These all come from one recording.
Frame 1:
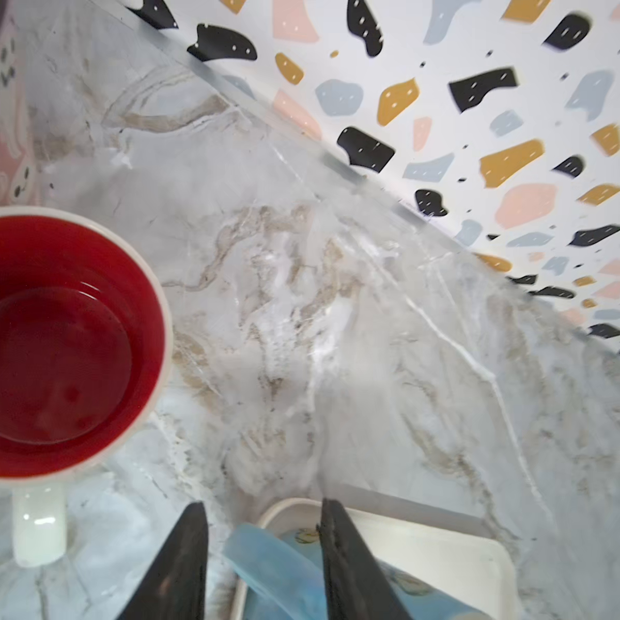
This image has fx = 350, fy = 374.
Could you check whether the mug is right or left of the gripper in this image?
left

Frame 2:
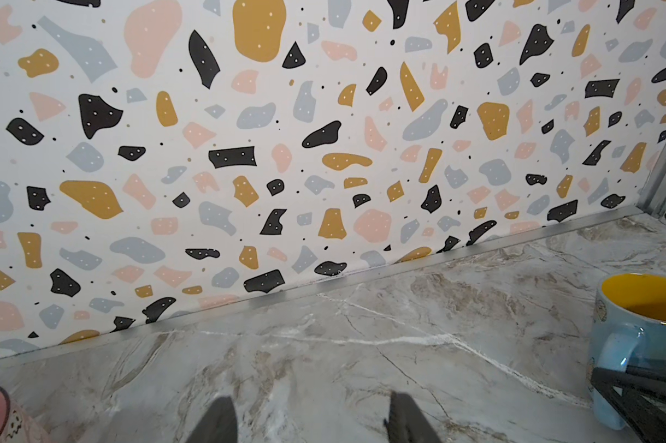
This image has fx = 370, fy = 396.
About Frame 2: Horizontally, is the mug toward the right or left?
right

